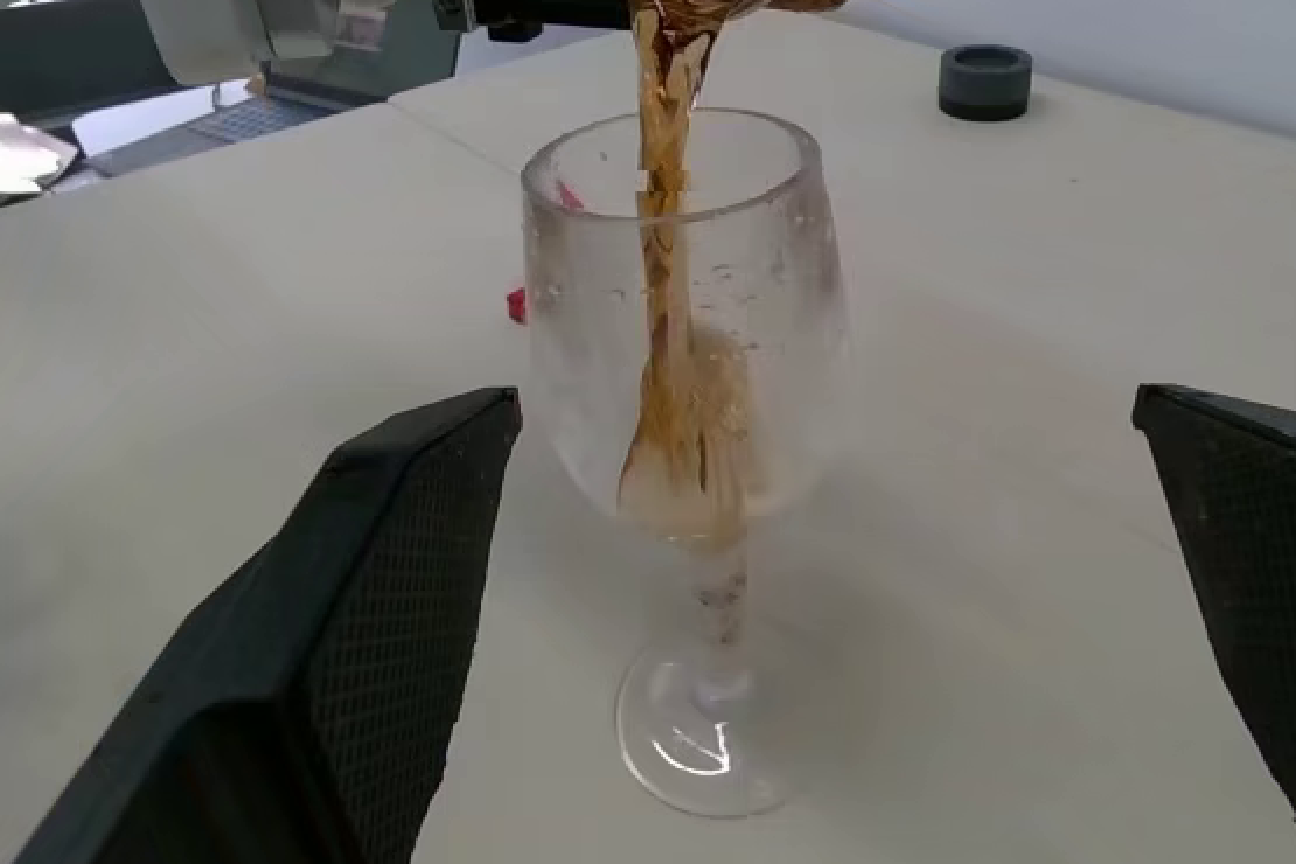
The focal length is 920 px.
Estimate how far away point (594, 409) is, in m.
0.19
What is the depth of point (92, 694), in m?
0.29
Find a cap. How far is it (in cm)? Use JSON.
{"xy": [984, 78], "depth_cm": 64.4}
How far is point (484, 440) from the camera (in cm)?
9.0
